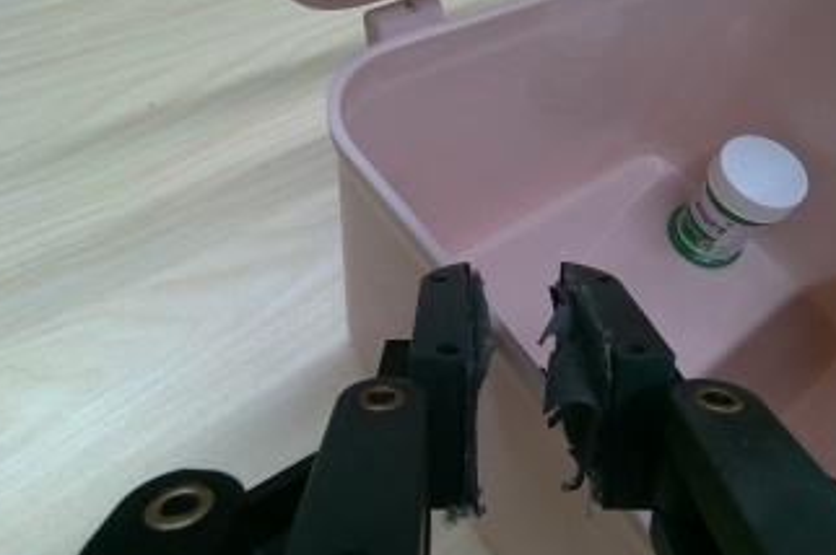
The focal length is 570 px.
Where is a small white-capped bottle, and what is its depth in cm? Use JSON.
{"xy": [751, 190], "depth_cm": 23.8}
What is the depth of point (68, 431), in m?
0.198
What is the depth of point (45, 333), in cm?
21.3
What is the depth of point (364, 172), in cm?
10.4
